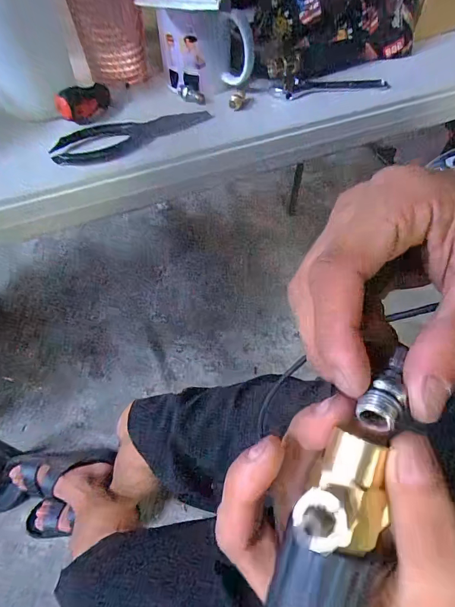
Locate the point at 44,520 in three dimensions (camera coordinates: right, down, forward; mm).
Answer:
(-380, 452, 760)

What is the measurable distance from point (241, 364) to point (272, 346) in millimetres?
103

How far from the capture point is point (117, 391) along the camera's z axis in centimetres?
96.9

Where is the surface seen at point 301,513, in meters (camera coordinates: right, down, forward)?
(0.021, 0.058, 0.102)

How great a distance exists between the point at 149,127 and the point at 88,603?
50.2 cm

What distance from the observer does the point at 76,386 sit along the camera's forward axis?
94.2 centimetres

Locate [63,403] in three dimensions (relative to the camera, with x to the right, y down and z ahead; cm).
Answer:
(-41.4, 25.2, 92.1)

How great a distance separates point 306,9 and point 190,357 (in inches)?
31.06

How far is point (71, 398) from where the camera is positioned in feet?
3.06

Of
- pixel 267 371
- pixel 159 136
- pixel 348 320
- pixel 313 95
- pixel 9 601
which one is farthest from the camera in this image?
pixel 267 371

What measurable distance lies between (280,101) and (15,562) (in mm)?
988

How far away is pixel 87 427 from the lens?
0.92 m

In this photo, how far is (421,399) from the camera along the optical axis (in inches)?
4.75

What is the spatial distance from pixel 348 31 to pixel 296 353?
743 mm

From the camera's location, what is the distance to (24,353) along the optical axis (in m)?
0.92

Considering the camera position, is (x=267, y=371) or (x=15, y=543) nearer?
(x=15, y=543)

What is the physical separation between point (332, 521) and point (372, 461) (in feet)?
0.10

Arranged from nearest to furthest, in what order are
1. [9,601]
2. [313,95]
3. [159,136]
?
[159,136] → [313,95] → [9,601]

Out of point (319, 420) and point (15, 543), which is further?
point (15, 543)

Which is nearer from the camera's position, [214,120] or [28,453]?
[214,120]

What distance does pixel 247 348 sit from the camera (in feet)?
3.37

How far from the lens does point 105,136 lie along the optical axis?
1.243ft

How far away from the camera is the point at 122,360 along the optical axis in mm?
979
